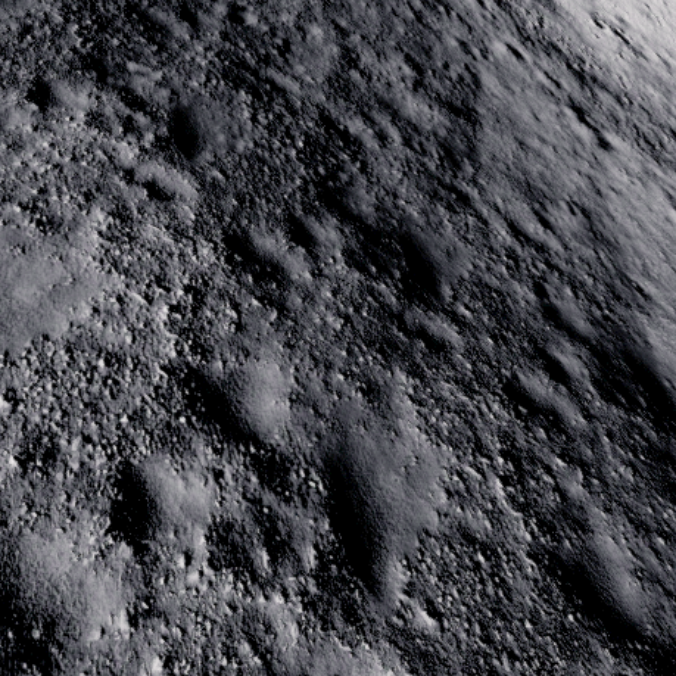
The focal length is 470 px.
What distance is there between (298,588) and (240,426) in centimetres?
148

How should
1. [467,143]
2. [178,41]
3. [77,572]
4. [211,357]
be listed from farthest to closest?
[467,143] → [178,41] → [211,357] → [77,572]

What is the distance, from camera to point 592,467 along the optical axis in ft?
20.1

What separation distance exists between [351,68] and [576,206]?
6.05 m

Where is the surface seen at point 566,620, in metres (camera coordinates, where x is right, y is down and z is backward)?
(2.12, 2.64, -4.76)

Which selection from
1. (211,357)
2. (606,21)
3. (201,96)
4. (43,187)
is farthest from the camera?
(606,21)

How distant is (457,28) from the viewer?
1494 centimetres

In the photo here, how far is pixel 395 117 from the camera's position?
32.7 ft

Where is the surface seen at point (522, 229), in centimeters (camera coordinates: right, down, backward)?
(356, -216, -934)

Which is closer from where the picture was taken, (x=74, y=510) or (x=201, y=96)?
(x=74, y=510)

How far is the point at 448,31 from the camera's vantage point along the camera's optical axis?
14497 mm

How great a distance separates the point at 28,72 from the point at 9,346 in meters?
4.61

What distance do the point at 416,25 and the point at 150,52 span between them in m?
9.07

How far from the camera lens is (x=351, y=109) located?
30.6 ft

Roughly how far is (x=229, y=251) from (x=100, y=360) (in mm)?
2117

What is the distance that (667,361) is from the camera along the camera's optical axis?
332 inches

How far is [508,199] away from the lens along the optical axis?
32.3 feet

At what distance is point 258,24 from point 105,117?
519 cm

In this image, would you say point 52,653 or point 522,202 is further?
point 522,202

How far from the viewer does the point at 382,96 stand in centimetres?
1027

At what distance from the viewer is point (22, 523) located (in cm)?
350

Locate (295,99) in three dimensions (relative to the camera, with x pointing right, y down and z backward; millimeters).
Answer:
(-833, -4563, -8689)
